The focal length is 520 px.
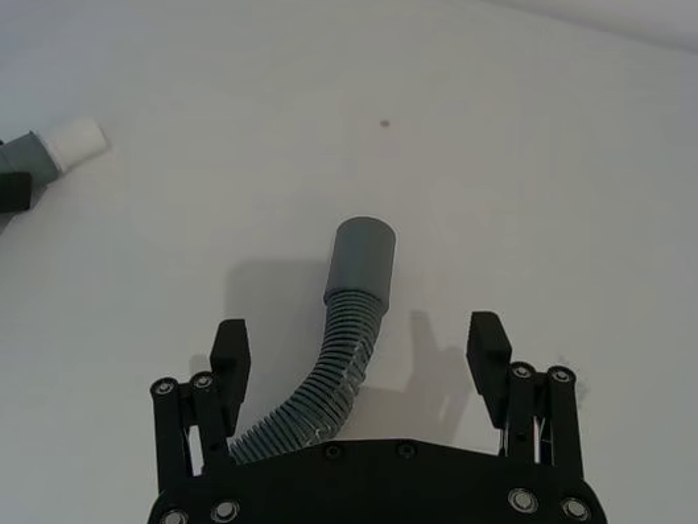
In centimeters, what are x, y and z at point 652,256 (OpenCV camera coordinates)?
(14.3, -0.2, 24.5)

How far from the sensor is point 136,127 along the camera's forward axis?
28.8 centimetres

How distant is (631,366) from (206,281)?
0.186 metres

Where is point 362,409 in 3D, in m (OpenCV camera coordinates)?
(0.005, 0.058, 0.203)

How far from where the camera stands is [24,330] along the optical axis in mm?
218

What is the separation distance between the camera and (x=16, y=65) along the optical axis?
31.4 cm

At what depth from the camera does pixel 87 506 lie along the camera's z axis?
0.176 m

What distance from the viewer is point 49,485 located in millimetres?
180

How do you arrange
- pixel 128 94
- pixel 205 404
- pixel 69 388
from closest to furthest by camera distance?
pixel 205 404
pixel 69 388
pixel 128 94

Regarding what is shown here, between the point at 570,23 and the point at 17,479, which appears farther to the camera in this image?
the point at 570,23

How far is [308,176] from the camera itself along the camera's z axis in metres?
0.268

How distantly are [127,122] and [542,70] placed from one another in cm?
24.9

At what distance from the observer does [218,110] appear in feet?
0.973

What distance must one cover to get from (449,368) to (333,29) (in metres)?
0.240

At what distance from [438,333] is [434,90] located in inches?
6.26

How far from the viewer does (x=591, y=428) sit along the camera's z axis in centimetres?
20.1

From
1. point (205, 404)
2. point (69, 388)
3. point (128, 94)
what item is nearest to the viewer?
point (205, 404)

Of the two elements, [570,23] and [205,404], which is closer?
[205,404]

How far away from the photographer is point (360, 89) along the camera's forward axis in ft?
1.012

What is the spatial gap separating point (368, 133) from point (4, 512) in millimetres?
233

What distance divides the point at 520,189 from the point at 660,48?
16.7 centimetres

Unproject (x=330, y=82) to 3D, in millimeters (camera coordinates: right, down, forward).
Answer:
(-11, -108, 311)

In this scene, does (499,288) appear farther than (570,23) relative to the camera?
No
